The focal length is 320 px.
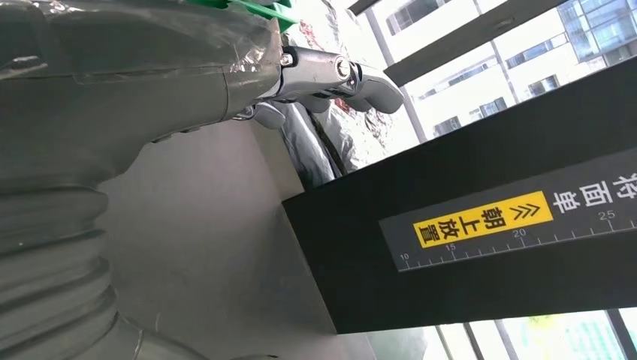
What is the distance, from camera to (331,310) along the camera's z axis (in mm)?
328

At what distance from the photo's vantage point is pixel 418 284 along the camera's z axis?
0.895 feet

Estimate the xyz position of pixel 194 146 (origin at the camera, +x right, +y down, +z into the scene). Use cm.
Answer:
(-10.2, -2.9, 26.1)

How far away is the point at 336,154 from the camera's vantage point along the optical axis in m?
0.376

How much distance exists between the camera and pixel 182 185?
0.785 feet

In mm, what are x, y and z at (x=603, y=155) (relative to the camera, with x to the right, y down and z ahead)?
(173, -16, 195)

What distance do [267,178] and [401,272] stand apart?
0.508ft

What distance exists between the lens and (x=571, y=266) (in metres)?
0.215

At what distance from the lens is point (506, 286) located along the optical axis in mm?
238

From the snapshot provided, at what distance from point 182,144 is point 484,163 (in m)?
0.226

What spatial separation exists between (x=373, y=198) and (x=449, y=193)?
0.063 m

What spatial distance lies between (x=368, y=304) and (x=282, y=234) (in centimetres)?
10.5

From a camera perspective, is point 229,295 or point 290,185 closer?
point 229,295

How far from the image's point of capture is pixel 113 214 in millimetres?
191

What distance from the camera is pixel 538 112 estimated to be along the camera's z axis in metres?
0.208

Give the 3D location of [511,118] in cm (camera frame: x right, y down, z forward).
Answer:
(12.9, -4.3, 21.6)

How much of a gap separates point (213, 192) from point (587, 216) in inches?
10.39

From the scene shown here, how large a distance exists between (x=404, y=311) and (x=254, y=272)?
136 mm

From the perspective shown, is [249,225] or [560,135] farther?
[249,225]

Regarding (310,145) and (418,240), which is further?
(310,145)

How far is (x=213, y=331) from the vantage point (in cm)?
22.0
